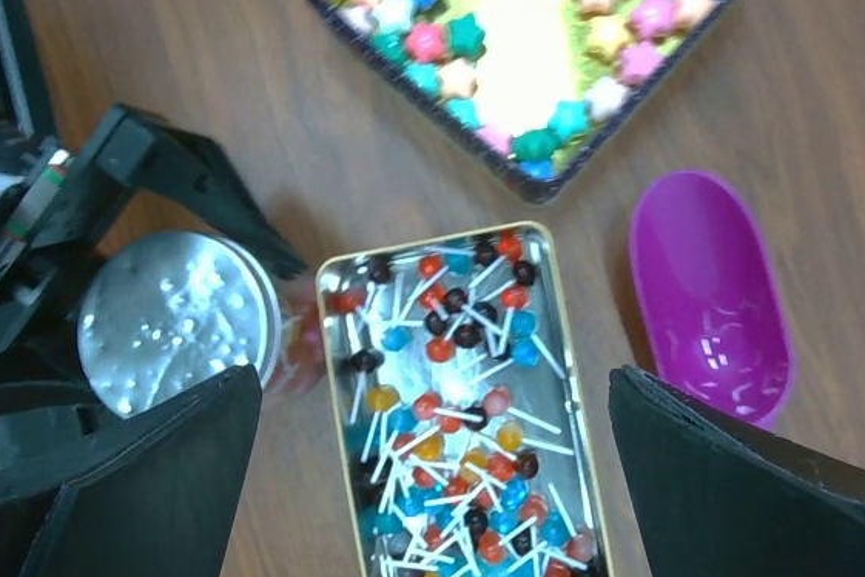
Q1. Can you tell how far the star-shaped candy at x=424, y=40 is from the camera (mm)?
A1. 329mm

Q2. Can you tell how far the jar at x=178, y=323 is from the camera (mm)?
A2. 245mm

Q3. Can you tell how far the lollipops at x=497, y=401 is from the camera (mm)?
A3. 321mm

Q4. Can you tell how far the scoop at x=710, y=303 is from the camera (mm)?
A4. 303mm

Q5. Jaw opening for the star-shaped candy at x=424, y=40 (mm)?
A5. 22mm

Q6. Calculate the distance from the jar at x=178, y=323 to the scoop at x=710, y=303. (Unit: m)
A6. 0.249m

